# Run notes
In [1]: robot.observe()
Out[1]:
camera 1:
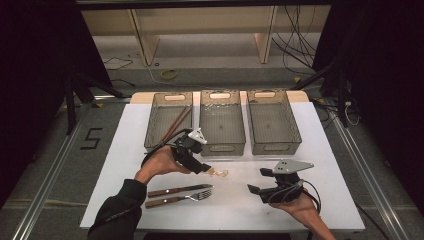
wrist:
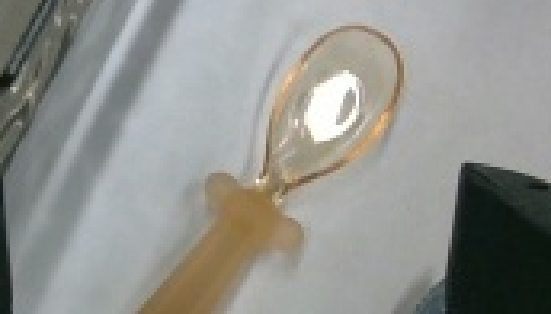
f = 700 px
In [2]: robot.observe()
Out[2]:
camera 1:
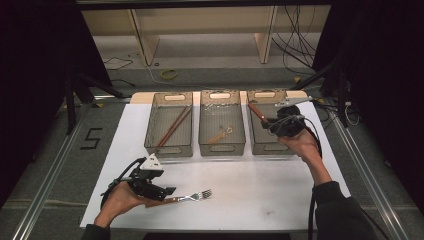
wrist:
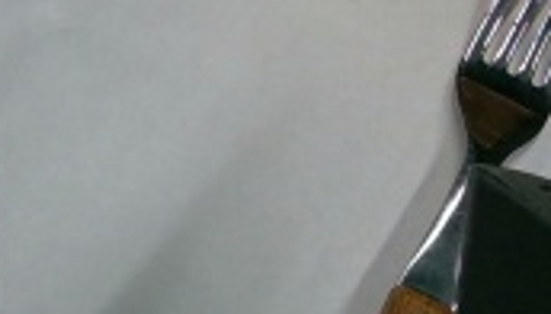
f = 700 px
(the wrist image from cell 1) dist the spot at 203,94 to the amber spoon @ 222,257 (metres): 0.05
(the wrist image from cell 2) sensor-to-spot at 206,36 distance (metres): 0.17
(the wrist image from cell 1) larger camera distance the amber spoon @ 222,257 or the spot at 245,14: spot at 245,14
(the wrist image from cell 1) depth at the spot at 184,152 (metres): 0.18
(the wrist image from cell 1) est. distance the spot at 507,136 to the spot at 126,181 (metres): 0.10
